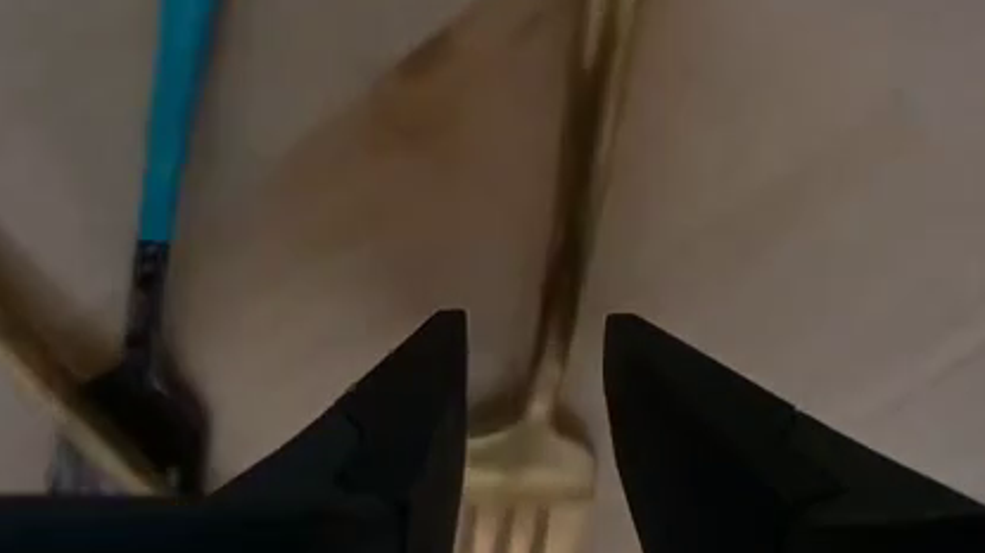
<question>How far from the tips of my gripper is the blue-handled fork @ <186, 46>?</question>
<answer>6.3 cm.</answer>
<question>how far is the gold fork @ <594, 93> off the gripper centerline, left or right?</question>
<answer>0.6 cm right.</answer>
<question>In this camera frame, is the gold fork @ <594, 93> above or below where the gripper is pointing, i.e. should it move up or down?</question>
<answer>Up.</answer>
<question>Forward gap along the tool axis between gripper tips and the gold fork @ <594, 93>?</question>
<answer>0.6 cm.</answer>
